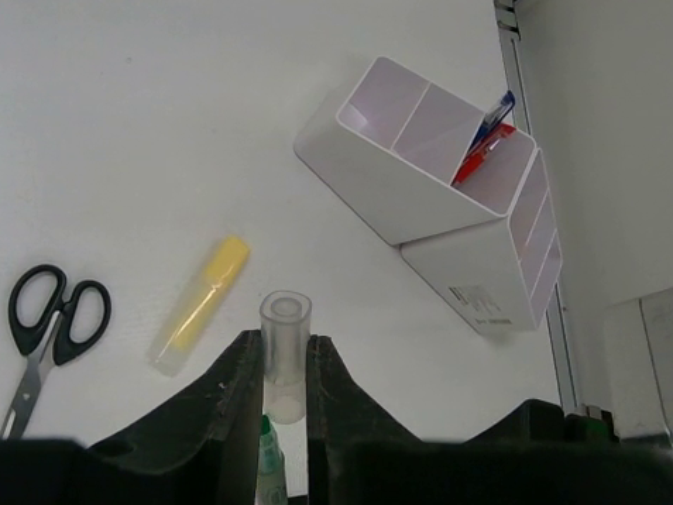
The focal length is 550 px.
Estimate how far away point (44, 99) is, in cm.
39.0
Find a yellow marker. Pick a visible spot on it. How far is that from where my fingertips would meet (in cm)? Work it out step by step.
Where the fingertips would meet: at (282, 345), depth ~ 14.9 cm
Yellow marker: at (193, 309), depth ~ 41.5 cm
Ahead = object depth - fingertip depth = 41.5 - 14.9 = 26.6 cm
Right of the fingertips ~ -7.6 cm
Down from the fingertips ~ 0.4 cm
Straight-line distance = sqrt(ahead**2 + right**2 + down**2) = sqrt(26.6**2 + (-7.6)**2 + 0.4**2) = 27.7 cm
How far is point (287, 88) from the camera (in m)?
0.51
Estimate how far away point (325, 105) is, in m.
0.50
